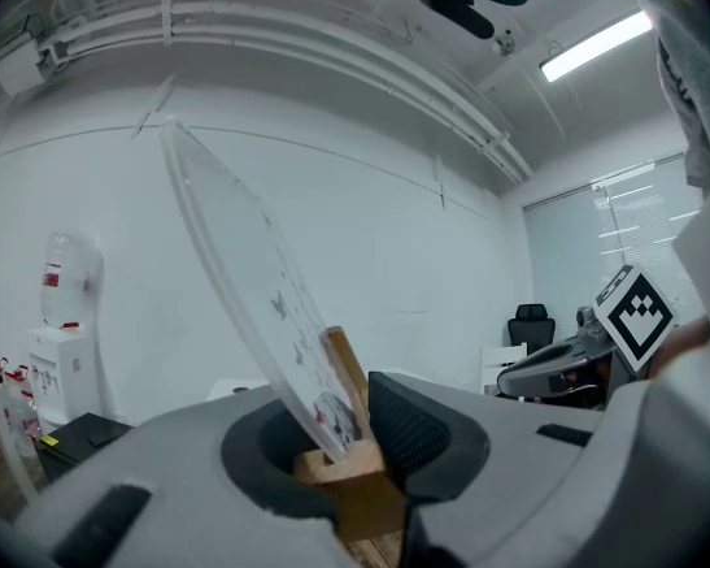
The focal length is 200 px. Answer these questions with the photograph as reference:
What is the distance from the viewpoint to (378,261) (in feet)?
4.158

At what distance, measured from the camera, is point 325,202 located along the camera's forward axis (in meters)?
1.149

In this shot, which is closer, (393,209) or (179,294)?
(179,294)

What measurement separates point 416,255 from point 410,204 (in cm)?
41.8

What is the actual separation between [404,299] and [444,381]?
0.799 m

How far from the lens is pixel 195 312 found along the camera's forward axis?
0.788 m

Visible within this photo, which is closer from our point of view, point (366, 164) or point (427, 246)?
point (366, 164)

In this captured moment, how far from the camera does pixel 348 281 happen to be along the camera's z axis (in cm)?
116.2

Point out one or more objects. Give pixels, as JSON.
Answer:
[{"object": "pane", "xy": [245, 286]}]

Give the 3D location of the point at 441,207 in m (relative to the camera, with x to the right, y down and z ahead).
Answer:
(0.795, -0.695, 1.635)

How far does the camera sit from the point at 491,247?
6.434ft

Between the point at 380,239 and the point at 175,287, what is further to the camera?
the point at 380,239

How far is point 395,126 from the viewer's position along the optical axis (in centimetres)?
153.4

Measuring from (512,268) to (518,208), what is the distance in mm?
791

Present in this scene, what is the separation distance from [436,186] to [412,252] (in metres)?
0.806

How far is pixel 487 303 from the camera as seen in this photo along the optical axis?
1.804 meters

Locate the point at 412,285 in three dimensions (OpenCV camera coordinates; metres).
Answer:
(0.407, 0.010, 1.370)

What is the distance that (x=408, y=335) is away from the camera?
1.313 m
